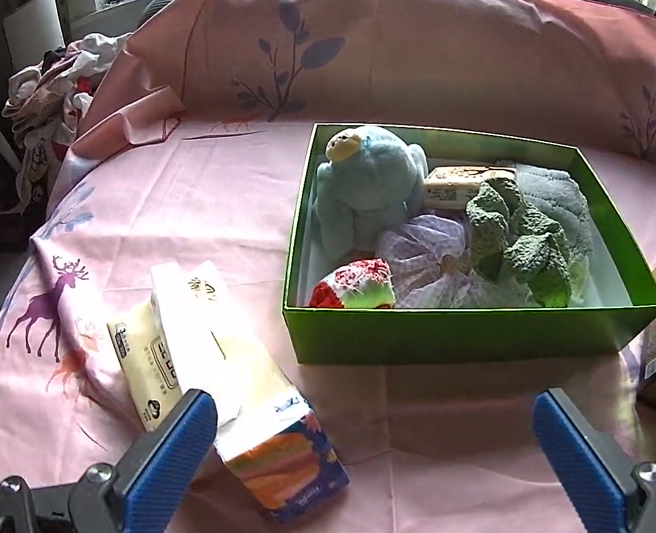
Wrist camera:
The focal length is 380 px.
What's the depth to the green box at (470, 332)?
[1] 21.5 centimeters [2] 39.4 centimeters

[1] 21.5 centimeters

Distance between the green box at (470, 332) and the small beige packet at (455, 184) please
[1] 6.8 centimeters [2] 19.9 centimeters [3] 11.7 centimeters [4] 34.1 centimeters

[3] 11.7 centimeters

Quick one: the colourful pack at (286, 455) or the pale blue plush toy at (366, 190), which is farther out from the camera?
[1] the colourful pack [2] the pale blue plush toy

[2] the pale blue plush toy

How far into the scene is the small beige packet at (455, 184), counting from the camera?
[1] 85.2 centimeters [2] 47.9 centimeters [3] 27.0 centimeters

[3] 27.0 centimeters

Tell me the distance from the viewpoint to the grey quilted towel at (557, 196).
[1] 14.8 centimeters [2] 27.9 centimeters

[2] 27.9 centimeters

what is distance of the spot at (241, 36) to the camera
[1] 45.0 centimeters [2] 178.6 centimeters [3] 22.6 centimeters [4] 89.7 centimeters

[1] 45.0 centimeters

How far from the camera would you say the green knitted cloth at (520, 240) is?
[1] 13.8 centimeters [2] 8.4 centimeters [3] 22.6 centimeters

[3] 22.6 centimeters

